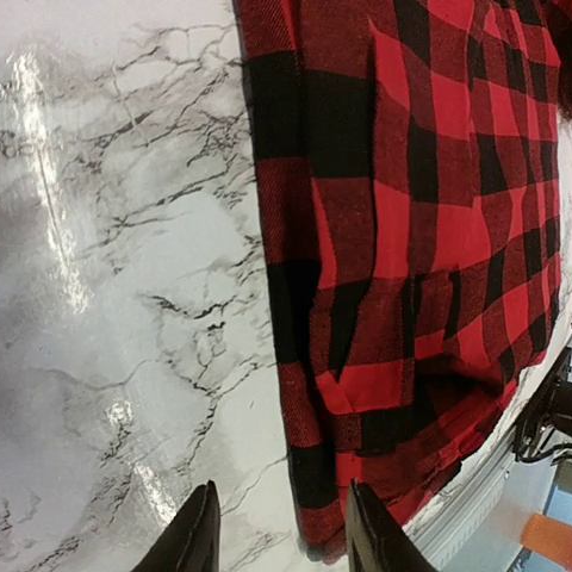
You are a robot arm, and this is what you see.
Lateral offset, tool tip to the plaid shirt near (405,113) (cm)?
5.4 right
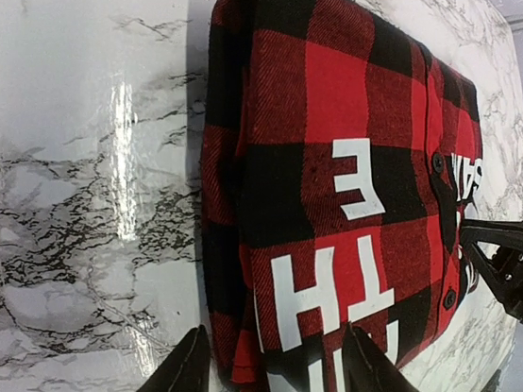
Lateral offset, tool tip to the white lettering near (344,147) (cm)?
2.9 right
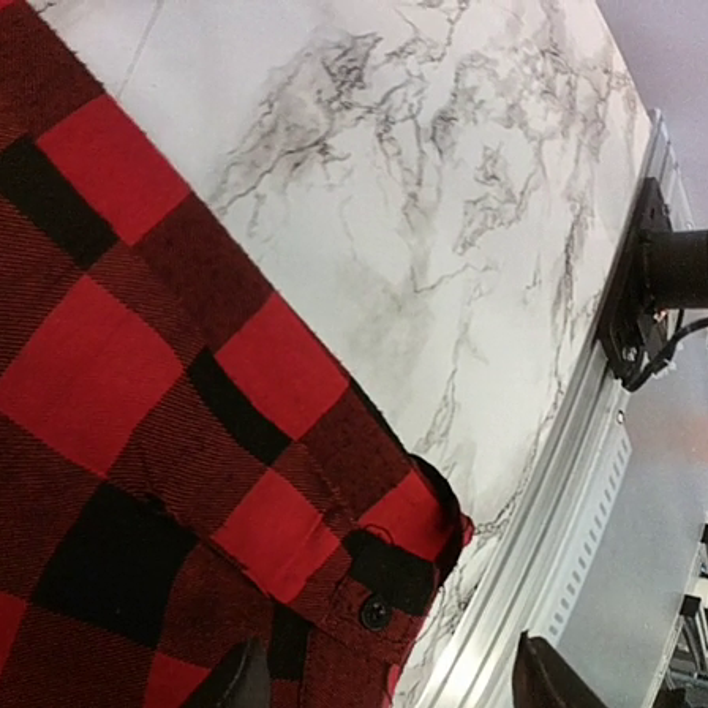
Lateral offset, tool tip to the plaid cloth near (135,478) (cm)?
6.7 left
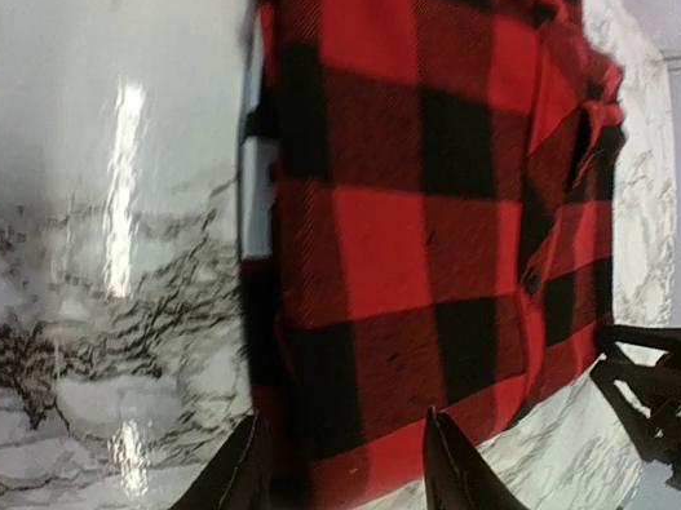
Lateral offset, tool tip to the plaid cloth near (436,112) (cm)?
3.2 right
